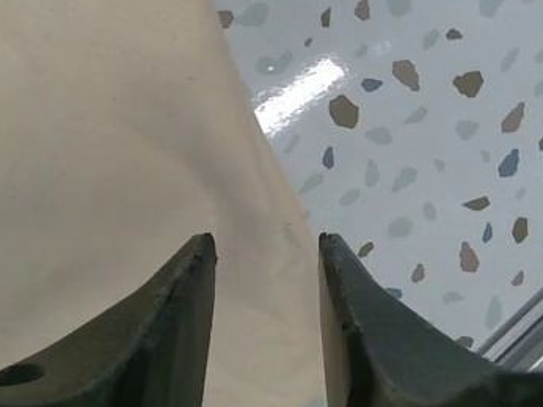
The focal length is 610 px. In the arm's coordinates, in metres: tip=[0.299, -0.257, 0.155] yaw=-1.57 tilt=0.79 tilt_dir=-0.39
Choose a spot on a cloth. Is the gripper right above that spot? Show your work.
Cloth: pixel (21, 118)
Where the gripper would land: (168, 155)
Error right in the image: about -0.058 m
Error up in the image: about 0.023 m
Image right, in the arm's axes = (cos(yaw), sin(yaw)) = (cos(-1.57), sin(-1.57)) = (0.001, -1.000)
Image up, in the arm's axes = (-sin(yaw), cos(yaw)) = (1.000, 0.001)
Move = error right * image right + error up * image up = -0.058 * (0.001, -1.000) + 0.023 * (1.000, 0.001) = (0.023, 0.058) m
New position = tip + move = (0.299, -0.257) + (0.023, 0.058) = (0.322, -0.199) m
Length of the move = sqrt(0.023^2 + 0.058^2) = 0.062 m
Lined up (within 0.02 m)? 0.062 >= 0.02, so no
